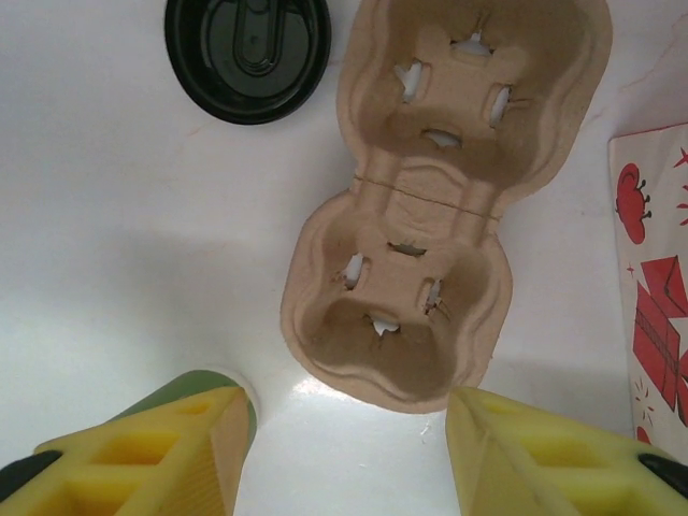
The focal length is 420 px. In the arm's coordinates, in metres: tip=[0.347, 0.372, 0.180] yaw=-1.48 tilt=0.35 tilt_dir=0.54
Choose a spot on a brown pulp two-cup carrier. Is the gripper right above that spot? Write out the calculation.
Brown pulp two-cup carrier: at (430, 215)
Spot straight below the gripper: (388, 275)
Offset right in the image ~ 0.021 m
Offset up in the image ~ 0.037 m
Image right, in the arm's axes = (cos(yaw), sin(yaw)) = (cos(-1.48), sin(-1.48)) = (0.091, -0.996)
Image up, in the arm's axes = (-sin(yaw), cos(yaw)) = (0.996, 0.091)
Move = offset right * image right + offset up * image up = 0.021 * (0.091, -0.996) + 0.037 * (0.996, 0.091) = (0.039, -0.018) m
Goal = tip + move = (0.347, 0.372) + (0.039, -0.018) = (0.386, 0.354) m
Distance to move = sqrt(0.039**2 + (-0.018)**2) = 0.043 m
Lined up (within 0.02 m)? 0.043 >= 0.02, so no
